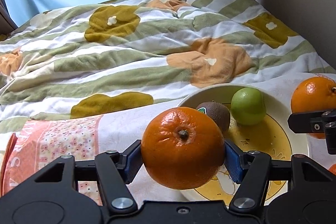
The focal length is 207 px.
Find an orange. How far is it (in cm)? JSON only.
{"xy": [183, 148], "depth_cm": 11.4}
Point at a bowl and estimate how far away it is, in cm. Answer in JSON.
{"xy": [276, 135], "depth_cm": 27.5}
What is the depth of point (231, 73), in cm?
64.6
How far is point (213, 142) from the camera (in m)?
0.12
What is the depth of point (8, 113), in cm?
55.5
